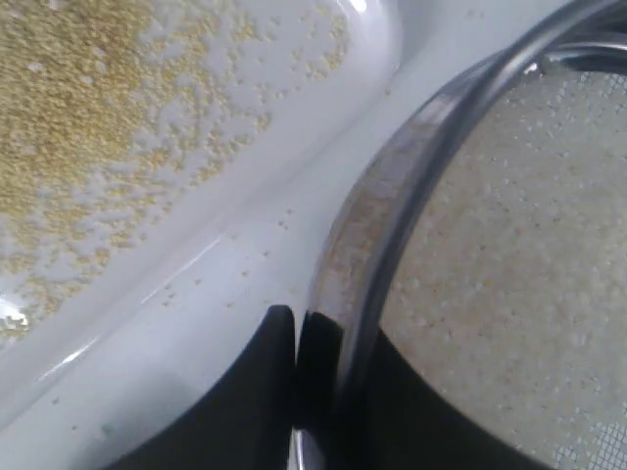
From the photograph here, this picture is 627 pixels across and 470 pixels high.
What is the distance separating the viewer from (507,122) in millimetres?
136

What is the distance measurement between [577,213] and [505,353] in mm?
47

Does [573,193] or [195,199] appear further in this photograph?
[195,199]

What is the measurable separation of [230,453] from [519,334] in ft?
0.354

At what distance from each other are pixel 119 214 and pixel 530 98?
0.455 feet

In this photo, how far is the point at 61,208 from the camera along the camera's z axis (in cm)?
16.9

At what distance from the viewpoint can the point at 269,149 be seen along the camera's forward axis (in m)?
0.181

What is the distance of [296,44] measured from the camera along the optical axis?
179 millimetres

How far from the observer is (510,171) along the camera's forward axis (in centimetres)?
13.8

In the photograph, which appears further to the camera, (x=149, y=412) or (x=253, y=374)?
(x=149, y=412)

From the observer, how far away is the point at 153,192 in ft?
0.569

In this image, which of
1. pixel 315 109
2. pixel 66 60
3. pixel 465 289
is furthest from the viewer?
pixel 315 109

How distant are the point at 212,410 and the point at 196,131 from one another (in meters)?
0.119

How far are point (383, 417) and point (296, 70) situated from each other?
13.7 cm

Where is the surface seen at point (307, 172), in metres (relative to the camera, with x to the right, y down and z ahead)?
(-0.002, -0.016, 0.186)

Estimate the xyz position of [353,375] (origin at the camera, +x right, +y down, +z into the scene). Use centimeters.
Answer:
(0.7, 2.9, 8.7)

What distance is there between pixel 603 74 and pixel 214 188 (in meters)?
0.129

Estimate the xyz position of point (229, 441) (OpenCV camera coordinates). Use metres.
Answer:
(-0.011, 0.030, 0.065)

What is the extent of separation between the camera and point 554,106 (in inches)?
5.46

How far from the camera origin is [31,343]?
17.8 centimetres

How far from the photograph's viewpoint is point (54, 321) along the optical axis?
177 mm

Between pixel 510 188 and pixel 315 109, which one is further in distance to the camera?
pixel 315 109

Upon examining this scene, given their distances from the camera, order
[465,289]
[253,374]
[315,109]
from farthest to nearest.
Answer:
[315,109]
[465,289]
[253,374]
